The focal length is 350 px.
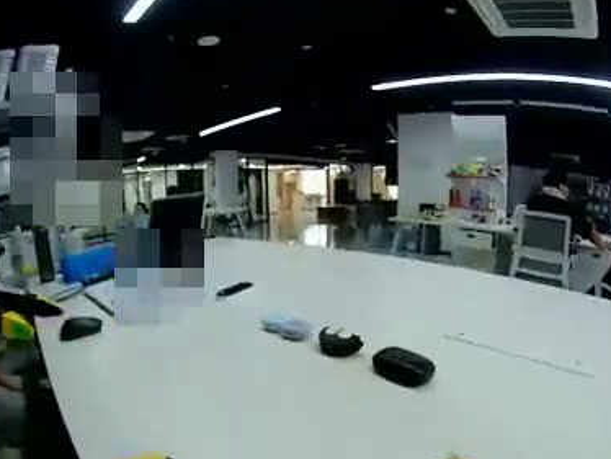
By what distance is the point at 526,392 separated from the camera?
1.185ft

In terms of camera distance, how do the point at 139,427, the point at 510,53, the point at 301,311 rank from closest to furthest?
the point at 139,427, the point at 301,311, the point at 510,53

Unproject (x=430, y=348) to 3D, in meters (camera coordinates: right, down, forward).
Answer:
(0.209, 0.191, 0.520)

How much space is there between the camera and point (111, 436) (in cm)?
29.2

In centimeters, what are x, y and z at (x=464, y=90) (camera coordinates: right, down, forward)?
(222.7, -210.9, 433.5)

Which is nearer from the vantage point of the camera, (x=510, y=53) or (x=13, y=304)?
(x=13, y=304)

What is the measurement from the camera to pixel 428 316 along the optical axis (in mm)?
677

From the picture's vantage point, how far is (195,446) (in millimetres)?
292

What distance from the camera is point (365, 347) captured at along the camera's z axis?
1.752ft

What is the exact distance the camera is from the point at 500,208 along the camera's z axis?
3.417 meters

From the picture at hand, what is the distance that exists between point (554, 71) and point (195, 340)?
172.00 inches

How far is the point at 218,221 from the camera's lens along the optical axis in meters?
5.640

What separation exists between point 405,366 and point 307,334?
0.201m

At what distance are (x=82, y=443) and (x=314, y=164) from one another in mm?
5718

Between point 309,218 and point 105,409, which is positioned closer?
point 105,409

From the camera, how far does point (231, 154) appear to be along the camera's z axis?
575.2 centimetres

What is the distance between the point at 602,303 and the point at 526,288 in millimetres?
261

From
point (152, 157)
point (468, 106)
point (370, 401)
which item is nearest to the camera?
point (370, 401)

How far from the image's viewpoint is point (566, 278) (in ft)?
6.687

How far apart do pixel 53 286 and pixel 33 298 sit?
0.877 meters

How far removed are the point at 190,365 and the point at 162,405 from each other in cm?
11.1

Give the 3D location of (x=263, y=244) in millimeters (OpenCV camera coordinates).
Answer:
(-203, 70, 1682)

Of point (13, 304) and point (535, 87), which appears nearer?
point (13, 304)
